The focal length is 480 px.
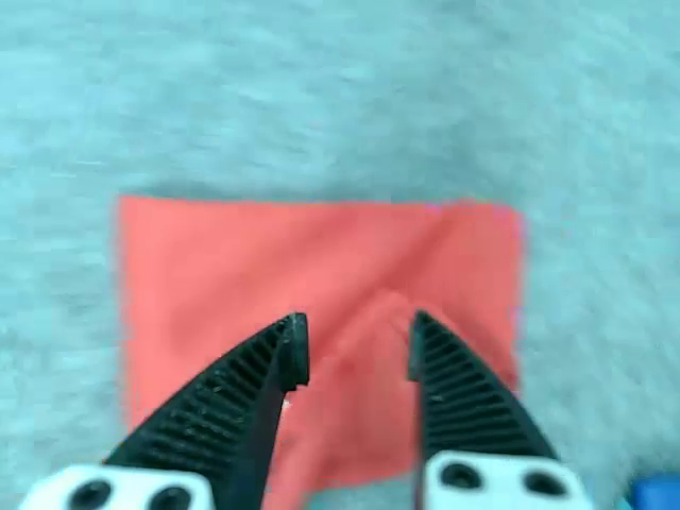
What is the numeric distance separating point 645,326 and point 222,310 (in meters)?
0.20

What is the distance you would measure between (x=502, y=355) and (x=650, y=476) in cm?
10.5

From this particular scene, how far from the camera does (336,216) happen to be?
0.21 metres

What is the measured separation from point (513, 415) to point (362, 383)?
13.0cm

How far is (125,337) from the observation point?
20.7 cm

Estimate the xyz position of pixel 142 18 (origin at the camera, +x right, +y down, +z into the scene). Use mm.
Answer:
(-75, -94, 198)

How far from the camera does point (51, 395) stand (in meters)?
0.21

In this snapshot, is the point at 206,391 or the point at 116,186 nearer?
the point at 206,391

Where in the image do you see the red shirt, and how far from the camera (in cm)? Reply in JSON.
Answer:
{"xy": [319, 265], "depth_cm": 21.1}

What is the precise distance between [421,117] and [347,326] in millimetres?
99

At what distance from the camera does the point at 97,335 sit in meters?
0.21

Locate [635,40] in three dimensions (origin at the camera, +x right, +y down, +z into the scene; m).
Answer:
(0.150, -0.101, 0.234)

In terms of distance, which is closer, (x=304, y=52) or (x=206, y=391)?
(x=206, y=391)

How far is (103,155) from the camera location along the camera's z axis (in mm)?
198

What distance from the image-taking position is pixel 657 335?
24.0 cm

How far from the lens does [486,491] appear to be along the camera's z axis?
0.233ft

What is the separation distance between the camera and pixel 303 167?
210 millimetres
